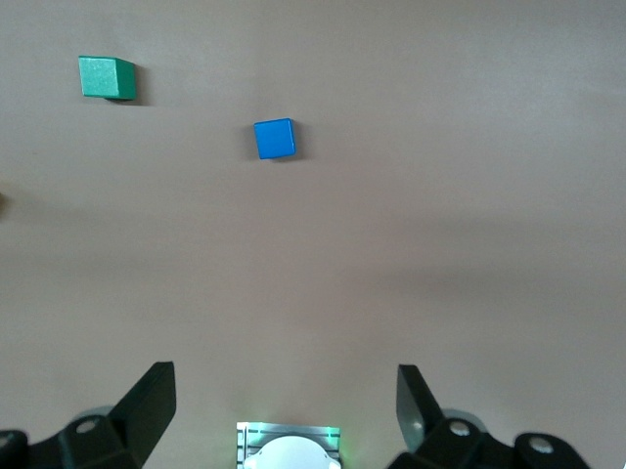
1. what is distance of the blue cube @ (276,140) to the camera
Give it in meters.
About 0.513 meters from the camera.
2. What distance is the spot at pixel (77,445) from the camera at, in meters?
Around 0.098 meters.
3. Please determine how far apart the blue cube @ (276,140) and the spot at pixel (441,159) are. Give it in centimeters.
I get 25.1 centimeters.
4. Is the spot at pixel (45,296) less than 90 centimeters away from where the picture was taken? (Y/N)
Y.
